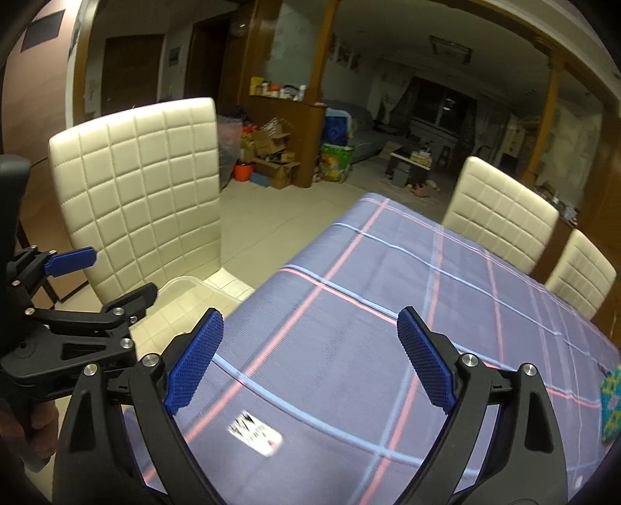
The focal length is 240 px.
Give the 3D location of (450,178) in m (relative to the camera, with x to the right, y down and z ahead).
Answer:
(3.115, -1.554, 4.470)

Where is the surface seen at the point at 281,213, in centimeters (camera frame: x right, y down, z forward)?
(-23.5, -29.0, 196.6)

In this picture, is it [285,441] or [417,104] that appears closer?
[285,441]

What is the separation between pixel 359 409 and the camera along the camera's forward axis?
0.640 feet

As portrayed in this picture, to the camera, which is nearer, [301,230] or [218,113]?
[301,230]

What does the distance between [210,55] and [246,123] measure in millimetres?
1632

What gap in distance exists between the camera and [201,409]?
0.166m

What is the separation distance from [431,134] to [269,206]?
4944 millimetres

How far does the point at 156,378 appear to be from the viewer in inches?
2.50

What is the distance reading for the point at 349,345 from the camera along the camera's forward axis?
25.7cm

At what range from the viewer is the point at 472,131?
4.143m

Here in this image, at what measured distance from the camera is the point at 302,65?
2.007 m

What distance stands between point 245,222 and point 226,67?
6.257 ft

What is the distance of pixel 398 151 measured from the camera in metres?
3.215

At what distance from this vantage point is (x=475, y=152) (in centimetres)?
426.2

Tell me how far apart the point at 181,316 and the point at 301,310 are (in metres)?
0.401

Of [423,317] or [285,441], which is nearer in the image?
[285,441]

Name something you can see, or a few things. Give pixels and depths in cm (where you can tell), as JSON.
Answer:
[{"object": "purple plaid tablecloth", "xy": [388, 296], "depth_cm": 33.1}, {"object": "wooden counter", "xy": [306, 143], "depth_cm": 216.3}, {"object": "colourful wrapper", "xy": [611, 403]}, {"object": "white printed wrapper", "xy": [254, 433], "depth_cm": 16.1}]
